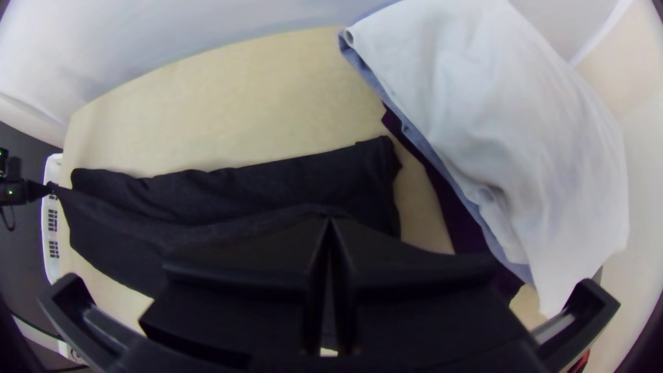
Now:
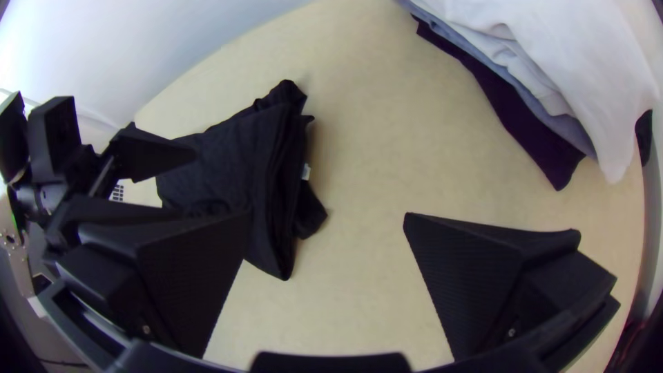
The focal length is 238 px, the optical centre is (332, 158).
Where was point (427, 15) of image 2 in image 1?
[402, 116]
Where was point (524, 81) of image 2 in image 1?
[493, 229]
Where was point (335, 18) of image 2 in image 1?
[286, 69]
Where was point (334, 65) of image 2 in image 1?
[274, 140]
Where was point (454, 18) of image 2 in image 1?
[438, 144]
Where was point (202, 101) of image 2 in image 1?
[130, 134]
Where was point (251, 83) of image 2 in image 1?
[179, 133]
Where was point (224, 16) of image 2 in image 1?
[167, 27]
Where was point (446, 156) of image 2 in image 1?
hidden
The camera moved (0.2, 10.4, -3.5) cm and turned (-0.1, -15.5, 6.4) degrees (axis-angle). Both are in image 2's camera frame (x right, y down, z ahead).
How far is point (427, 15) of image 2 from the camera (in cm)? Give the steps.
Same point in image 1: (402, 116)
Lens distortion: too large to triangulate
Depth by eye ≈ 19.1 cm
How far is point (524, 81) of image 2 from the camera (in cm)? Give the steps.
Same point in image 1: (493, 229)
Lens distortion: too large to triangulate
Depth by eye ≈ 14.4 cm
